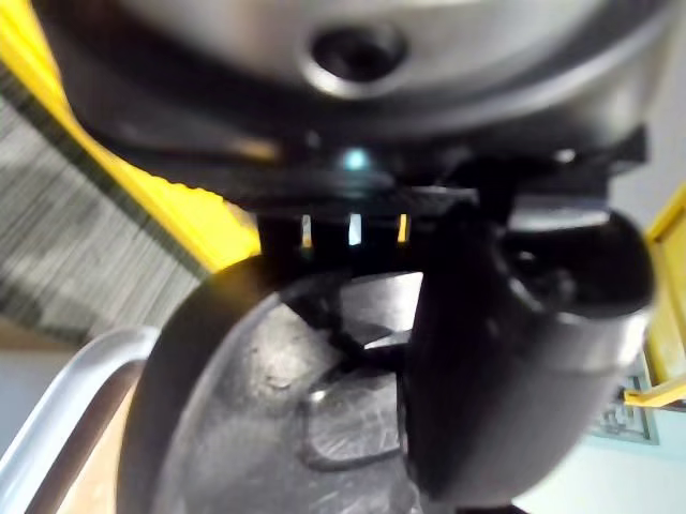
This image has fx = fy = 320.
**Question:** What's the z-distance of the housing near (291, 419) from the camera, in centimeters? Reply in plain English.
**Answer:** The distance from the camera to the housing near (291, 419) is 8.7 cm.

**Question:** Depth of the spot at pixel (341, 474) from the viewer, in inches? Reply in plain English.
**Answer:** The range from the camera to the spot at pixel (341, 474) is 3.8 in.

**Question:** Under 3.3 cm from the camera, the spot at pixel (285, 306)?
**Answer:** No

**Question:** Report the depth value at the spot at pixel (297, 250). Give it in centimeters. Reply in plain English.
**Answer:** The z-distance from the camera to the spot at pixel (297, 250) is 7.9 cm.

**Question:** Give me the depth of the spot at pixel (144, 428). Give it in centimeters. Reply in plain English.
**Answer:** The depth of the spot at pixel (144, 428) is 6.7 cm.

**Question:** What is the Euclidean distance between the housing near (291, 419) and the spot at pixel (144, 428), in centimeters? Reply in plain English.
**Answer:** The direct distance between the housing near (291, 419) and the spot at pixel (144, 428) works out to 3.4 cm.

